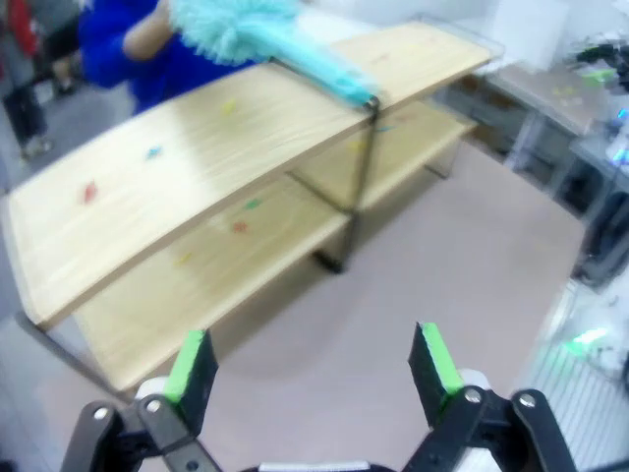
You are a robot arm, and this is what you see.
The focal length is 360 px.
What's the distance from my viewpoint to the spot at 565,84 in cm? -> 160.2 cm
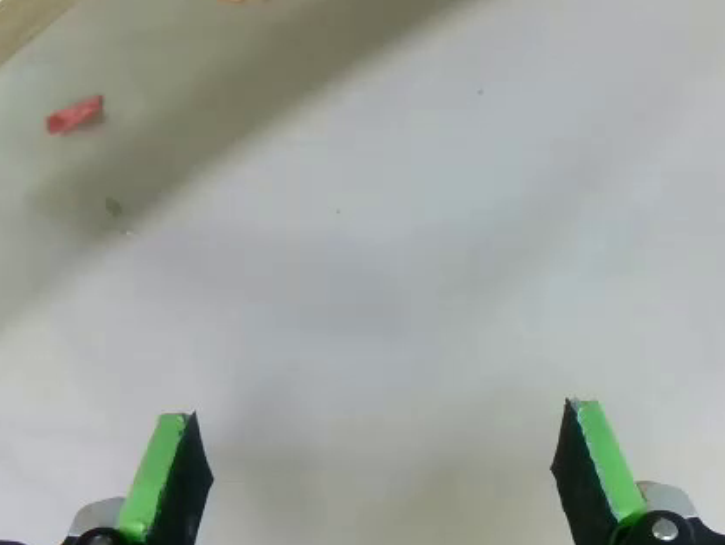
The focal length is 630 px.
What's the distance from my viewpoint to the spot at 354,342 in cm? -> 23.5 cm
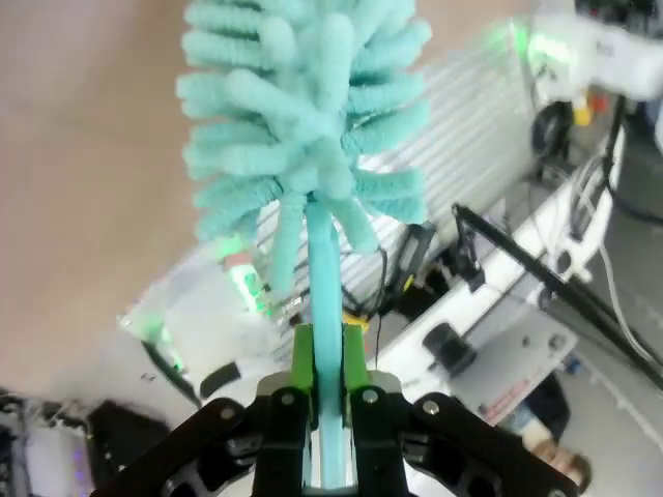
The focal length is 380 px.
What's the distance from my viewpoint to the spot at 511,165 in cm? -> 77.4 cm
